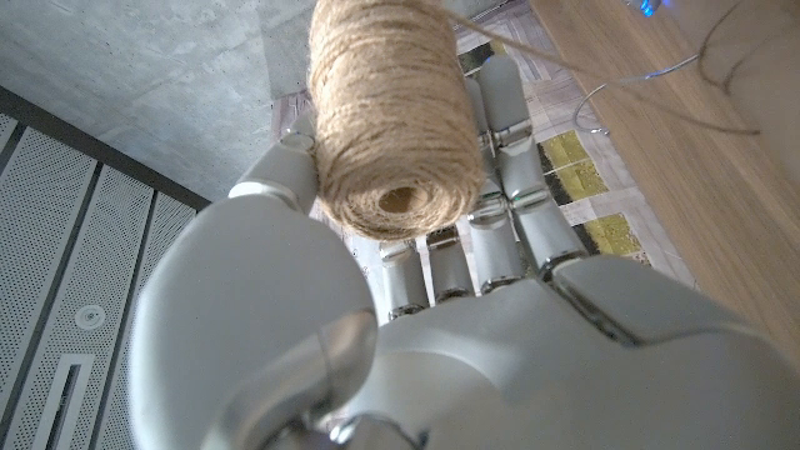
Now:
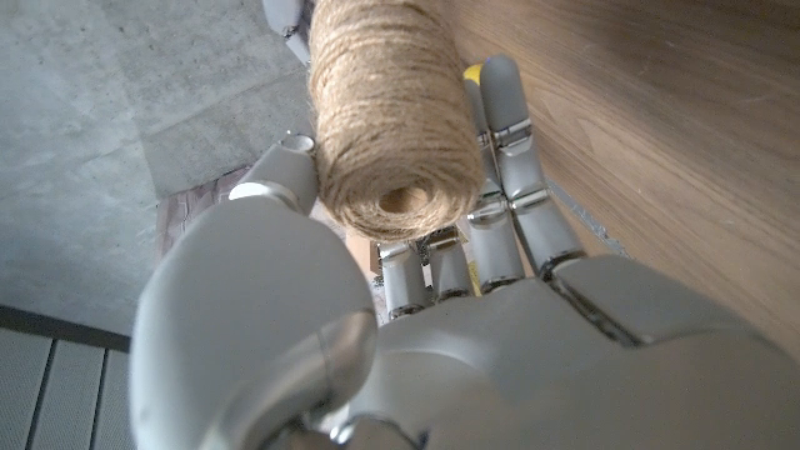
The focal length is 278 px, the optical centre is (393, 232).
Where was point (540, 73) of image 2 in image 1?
out of view
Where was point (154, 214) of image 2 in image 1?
[269, 114]
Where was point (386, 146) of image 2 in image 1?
moved
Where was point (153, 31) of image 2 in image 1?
out of view
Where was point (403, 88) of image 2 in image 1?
moved
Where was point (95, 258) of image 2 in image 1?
[223, 149]
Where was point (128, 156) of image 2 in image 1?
[250, 52]
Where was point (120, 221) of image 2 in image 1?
[242, 118]
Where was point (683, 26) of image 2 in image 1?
out of view
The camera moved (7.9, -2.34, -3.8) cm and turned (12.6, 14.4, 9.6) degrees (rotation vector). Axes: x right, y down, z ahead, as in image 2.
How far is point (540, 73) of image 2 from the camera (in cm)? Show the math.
In image 1: out of view, so can't triangulate
Depth by eye ≈ 32.7 cm
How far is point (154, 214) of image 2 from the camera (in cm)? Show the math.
In image 1: (269, 114)
Lens distortion: small, but non-square pixels can throw off triangulation
Depth by eye ≈ 100.7 cm
